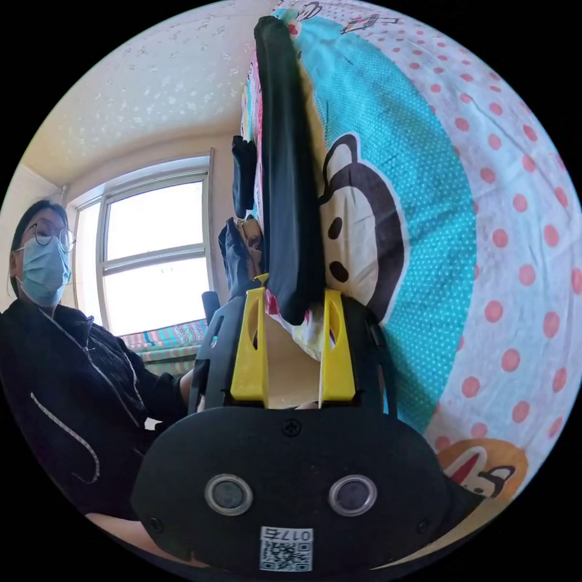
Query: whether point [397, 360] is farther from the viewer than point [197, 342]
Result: Nope
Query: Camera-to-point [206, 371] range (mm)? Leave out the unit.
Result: 69
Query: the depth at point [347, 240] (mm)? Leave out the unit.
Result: 115
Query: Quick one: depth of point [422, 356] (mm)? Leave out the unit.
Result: 62
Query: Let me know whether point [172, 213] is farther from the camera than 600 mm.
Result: Yep
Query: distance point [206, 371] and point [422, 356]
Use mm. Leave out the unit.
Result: 101
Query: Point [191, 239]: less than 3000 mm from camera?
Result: Yep
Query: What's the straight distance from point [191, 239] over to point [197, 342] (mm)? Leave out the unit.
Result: 839
